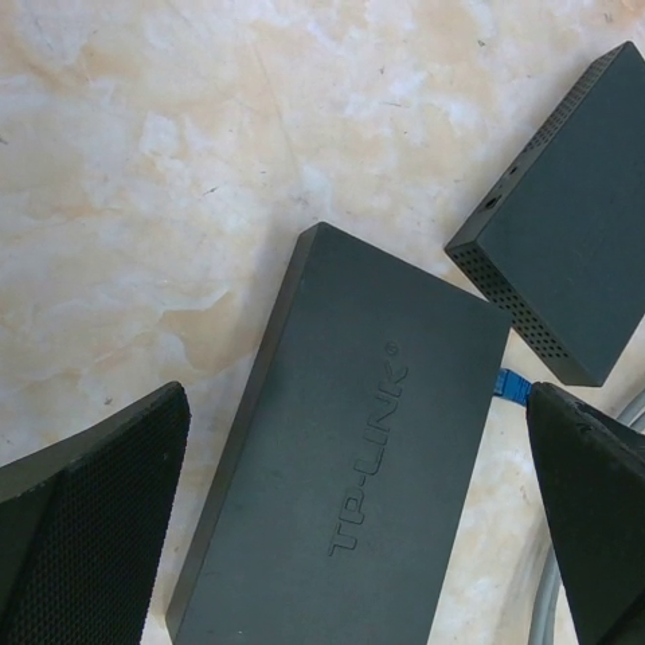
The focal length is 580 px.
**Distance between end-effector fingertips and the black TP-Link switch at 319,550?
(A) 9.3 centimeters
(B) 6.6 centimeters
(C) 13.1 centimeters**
A

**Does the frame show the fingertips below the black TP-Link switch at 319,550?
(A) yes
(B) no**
B

